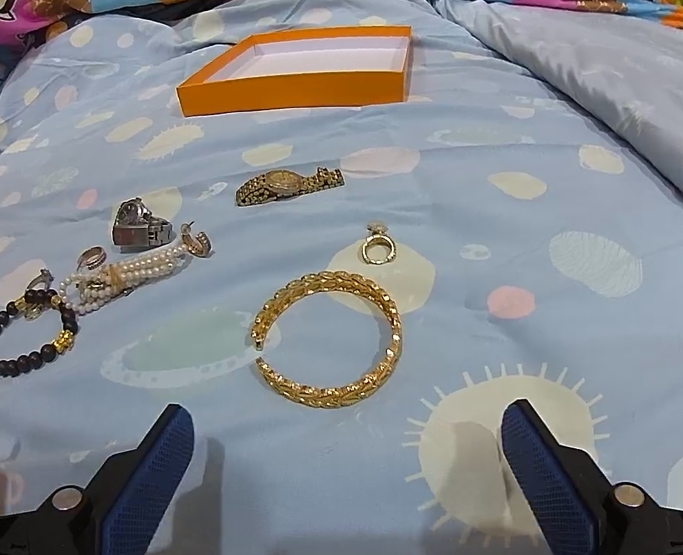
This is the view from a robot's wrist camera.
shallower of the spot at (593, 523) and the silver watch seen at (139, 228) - the spot at (593, 523)
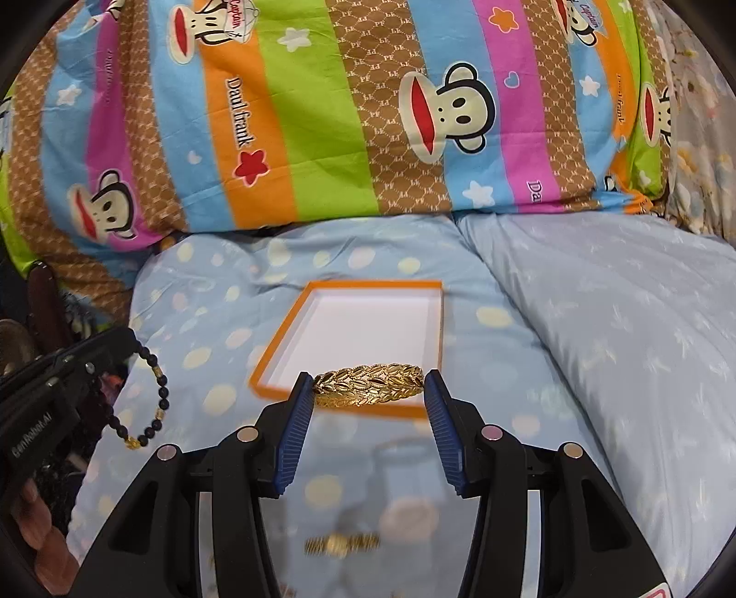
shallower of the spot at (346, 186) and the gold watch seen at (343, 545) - the gold watch seen at (343, 545)
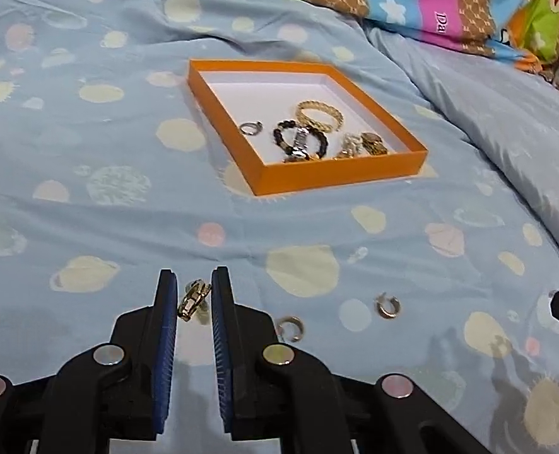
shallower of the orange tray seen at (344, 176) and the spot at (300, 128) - the orange tray seen at (344, 176)
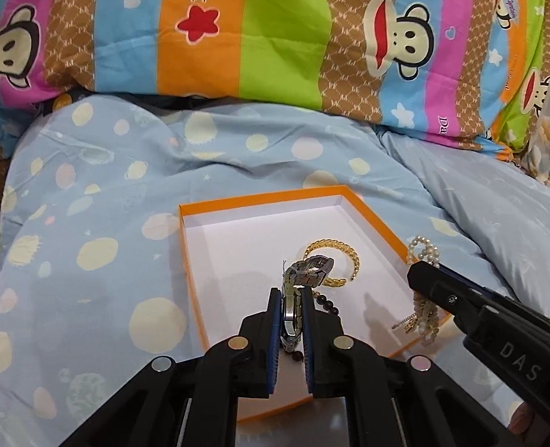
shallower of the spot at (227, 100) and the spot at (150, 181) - the spot at (150, 181)
